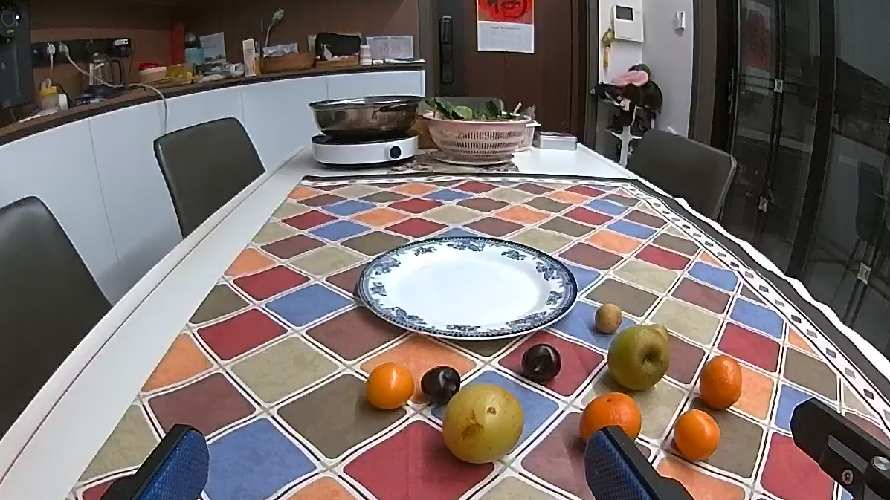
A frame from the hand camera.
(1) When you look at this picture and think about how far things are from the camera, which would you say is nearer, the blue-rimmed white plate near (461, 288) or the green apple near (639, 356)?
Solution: the green apple
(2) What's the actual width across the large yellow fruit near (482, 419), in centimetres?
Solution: 4.6cm
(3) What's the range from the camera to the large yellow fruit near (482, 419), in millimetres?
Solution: 243mm
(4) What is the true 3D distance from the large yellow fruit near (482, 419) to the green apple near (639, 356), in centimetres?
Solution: 13.8cm
